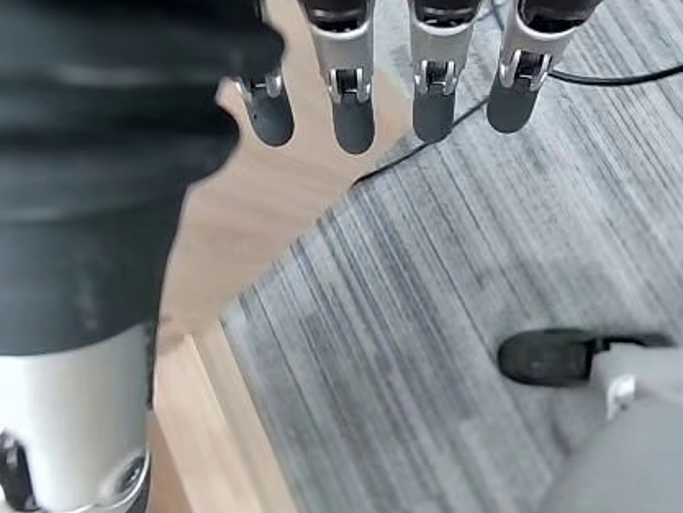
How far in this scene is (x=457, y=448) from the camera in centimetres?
62.9

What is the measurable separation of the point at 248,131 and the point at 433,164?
0.30 meters

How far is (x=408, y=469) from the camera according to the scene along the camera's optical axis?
65.2 cm

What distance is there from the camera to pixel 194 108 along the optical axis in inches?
2.24

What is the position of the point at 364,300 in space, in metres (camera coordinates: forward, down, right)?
(0.688, 0.059, 0.031)

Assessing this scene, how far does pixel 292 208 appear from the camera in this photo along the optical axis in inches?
23.71

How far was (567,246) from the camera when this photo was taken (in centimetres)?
59.4

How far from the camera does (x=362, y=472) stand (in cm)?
67.7

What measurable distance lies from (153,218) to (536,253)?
0.60 meters

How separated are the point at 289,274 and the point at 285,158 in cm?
26.0

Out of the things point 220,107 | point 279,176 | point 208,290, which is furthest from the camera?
point 208,290

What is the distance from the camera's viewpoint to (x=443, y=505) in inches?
24.92

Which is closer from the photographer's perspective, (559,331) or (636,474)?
(636,474)

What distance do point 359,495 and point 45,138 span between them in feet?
2.33

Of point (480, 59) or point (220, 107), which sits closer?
point (220, 107)

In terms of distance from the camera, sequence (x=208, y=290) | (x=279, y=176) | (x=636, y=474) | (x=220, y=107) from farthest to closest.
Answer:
(x=208, y=290), (x=279, y=176), (x=636, y=474), (x=220, y=107)

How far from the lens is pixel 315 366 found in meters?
0.71

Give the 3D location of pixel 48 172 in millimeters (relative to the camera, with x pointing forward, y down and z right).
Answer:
(48, -8, -27)

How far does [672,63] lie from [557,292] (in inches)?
11.00

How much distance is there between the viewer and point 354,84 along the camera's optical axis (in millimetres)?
151

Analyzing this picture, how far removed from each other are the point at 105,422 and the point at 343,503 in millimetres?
681

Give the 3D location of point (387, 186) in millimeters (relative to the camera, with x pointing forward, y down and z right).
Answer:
(685, -94, 62)

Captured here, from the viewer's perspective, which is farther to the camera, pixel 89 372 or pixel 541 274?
pixel 541 274
